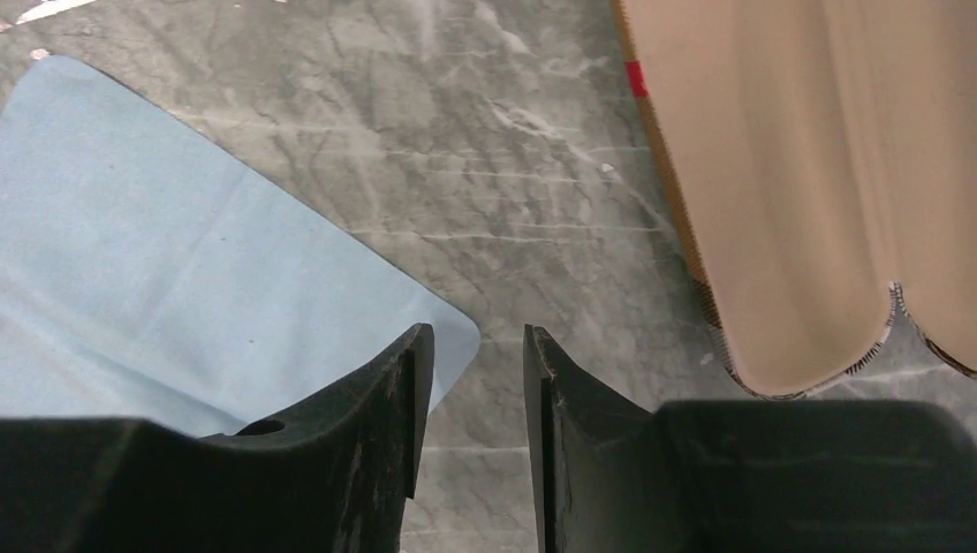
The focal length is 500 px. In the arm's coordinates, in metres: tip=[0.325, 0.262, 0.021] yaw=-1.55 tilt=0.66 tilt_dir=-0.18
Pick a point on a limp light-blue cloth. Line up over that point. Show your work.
Limp light-blue cloth: pixel (198, 302)
Spot straight below the gripper: (474, 323)
Gap right in the image ≈ -0.081 m
Gap up in the image ≈ 0.012 m
Image right, in the arm's axes = (cos(yaw), sin(yaw)) = (cos(-1.55), sin(-1.55)) = (0.021, -1.000)
Image up, in the arm's axes = (-sin(yaw), cos(yaw)) = (1.000, 0.021)
Move = gap right * image right + gap up * image up = -0.081 * (0.021, -1.000) + 0.012 * (1.000, 0.021) = (0.010, 0.081) m
Goal = tip + move = (0.325, 0.262) + (0.010, 0.081) = (0.335, 0.343) m
Distance to move = sqrt(0.010^2 + 0.081^2) = 0.082 m
Lined up before moving (within 0.02 m)? 0.082 >= 0.02, so no
